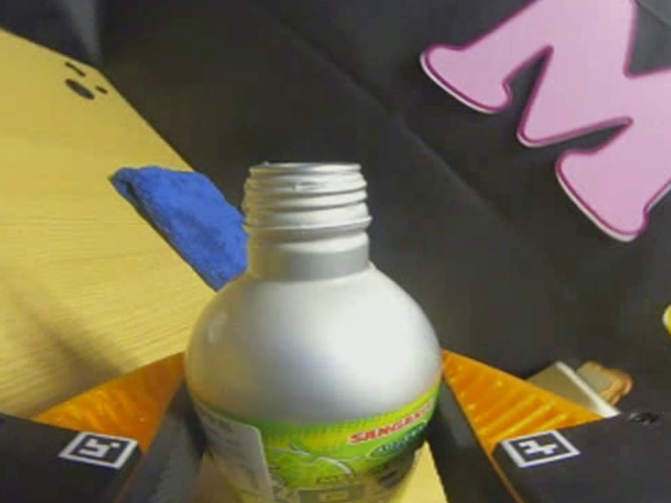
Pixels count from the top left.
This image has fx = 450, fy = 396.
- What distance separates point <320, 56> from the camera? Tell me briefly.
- Maybe 48.9cm.
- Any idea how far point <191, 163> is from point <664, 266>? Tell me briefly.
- Looks like 68.6cm.
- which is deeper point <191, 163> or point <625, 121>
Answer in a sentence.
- That's point <191, 163>.
